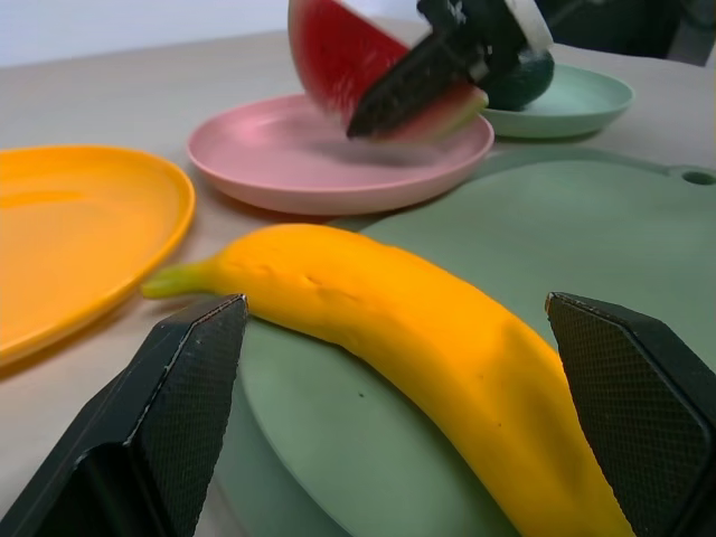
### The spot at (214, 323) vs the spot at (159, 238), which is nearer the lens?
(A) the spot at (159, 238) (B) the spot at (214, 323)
B

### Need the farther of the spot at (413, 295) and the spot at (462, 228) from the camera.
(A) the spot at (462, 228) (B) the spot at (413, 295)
A

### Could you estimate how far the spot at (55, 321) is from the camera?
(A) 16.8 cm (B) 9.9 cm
A

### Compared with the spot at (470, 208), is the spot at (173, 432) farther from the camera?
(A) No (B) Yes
A

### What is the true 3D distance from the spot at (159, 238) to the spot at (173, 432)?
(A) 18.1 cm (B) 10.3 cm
A

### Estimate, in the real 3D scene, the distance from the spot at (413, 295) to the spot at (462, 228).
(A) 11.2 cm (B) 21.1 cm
A

